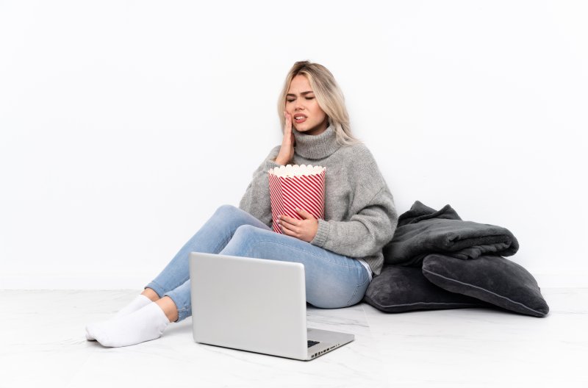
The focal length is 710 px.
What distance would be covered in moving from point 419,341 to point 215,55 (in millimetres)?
1420

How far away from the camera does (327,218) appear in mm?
2568

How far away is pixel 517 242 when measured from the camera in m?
2.56

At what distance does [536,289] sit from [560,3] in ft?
3.68

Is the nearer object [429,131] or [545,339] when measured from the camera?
[545,339]

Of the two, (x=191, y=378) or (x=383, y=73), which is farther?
(x=383, y=73)

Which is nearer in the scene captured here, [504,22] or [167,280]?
[167,280]

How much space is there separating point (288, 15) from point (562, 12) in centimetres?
105

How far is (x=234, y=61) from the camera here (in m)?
2.85

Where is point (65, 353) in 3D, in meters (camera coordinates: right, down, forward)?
(-0.66, 0.46, 2.04)

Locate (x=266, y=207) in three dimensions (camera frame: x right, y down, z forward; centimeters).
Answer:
(-10, 5, 266)

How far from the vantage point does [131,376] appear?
183 cm

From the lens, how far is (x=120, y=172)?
2953 millimetres

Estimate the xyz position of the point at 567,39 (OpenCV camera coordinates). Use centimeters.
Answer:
(105, -60, 274)

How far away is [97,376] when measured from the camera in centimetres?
184

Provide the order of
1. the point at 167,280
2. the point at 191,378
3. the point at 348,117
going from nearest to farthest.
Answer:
the point at 191,378, the point at 167,280, the point at 348,117

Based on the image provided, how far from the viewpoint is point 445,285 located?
237cm

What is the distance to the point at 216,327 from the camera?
2025mm

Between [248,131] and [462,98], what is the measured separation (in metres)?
0.86

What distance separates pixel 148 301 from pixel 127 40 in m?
1.19

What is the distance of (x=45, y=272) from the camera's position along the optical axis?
301 centimetres

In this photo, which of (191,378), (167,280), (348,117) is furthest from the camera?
(348,117)

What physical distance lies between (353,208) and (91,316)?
1.00m
